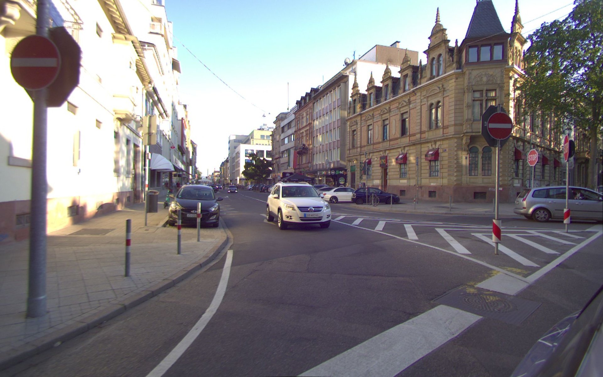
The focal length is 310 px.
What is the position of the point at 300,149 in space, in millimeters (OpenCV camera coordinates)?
(627, -6465, 59253)

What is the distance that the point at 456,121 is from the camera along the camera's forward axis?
24.4m

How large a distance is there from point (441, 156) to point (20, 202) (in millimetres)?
26408

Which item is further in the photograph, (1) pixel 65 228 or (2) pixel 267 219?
(2) pixel 267 219

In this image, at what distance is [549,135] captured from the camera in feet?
102

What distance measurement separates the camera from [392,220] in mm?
13138

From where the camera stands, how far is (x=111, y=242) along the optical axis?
6.97 metres

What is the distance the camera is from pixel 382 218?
13868 mm

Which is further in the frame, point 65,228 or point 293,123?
point 293,123

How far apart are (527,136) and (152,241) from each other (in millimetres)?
28609

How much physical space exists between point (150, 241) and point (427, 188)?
85.4 feet

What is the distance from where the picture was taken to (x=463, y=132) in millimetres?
23887

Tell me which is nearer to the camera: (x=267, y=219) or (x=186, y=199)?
(x=186, y=199)

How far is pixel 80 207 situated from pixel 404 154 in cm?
2668

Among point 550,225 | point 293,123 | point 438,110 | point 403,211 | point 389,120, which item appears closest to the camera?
point 550,225

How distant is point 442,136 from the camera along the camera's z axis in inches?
1004

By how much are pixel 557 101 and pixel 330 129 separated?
31.0m

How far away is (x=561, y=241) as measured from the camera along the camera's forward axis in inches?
319

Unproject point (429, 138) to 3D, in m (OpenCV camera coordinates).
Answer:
(11.45, -3.84, 26.98)

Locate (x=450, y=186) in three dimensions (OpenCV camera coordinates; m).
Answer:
(12.21, 0.11, 24.85)

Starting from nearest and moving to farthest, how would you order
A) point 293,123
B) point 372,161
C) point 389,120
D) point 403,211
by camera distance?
1. point 403,211
2. point 389,120
3. point 372,161
4. point 293,123

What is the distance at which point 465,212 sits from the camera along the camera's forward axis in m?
17.7

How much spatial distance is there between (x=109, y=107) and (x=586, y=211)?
67.7 ft
